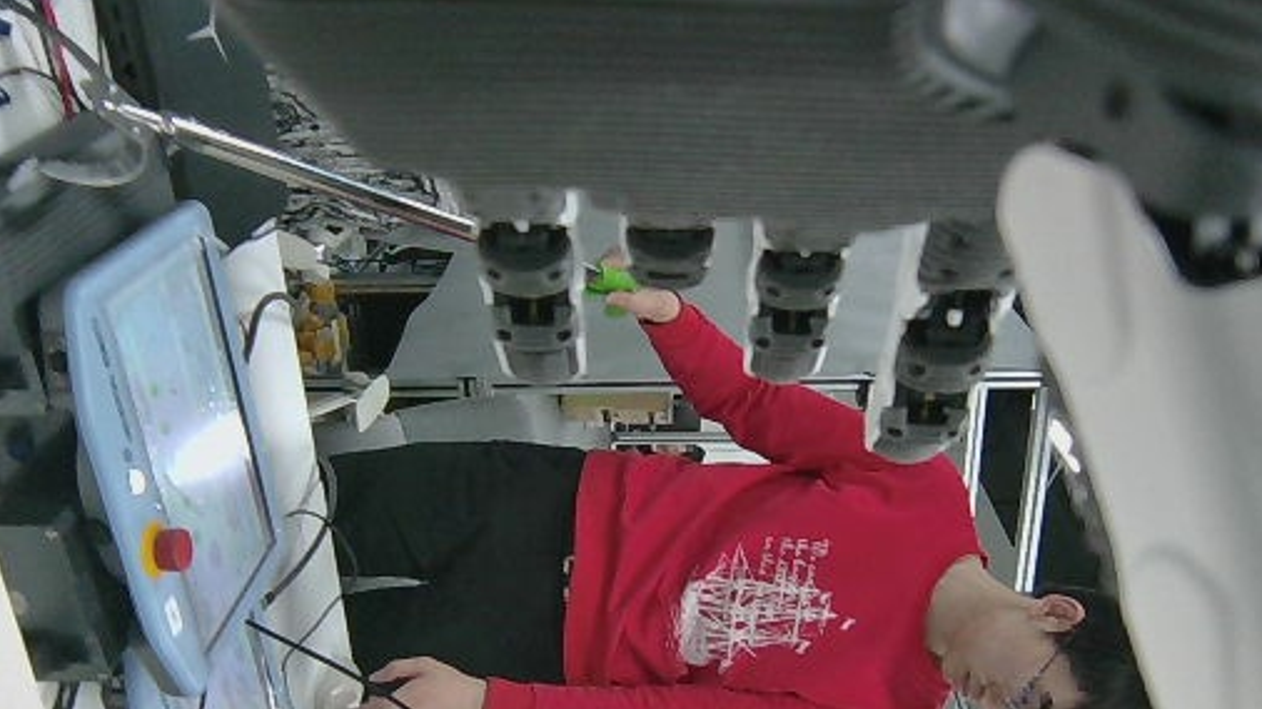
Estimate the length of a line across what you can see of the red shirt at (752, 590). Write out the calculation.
True size ≈ 47.4 cm
Opposite edges: (577, 513), (940, 674)
Size in the image = √((940 - 577)² + (674 - 513)²) = 397 px
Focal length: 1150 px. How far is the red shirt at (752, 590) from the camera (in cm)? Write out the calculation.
Distance from the camera = focal length × true size / size in the image = 1150 × 47.4 / 397 = 137.3 cm
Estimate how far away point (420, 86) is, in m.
0.084
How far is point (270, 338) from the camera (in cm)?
112.5
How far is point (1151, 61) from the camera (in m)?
0.065
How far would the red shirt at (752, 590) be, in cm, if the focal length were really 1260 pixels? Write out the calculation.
Distance from the camera = focal length × true size / size in the image = 1260 × 47.4 / 397 = 150.4 cm
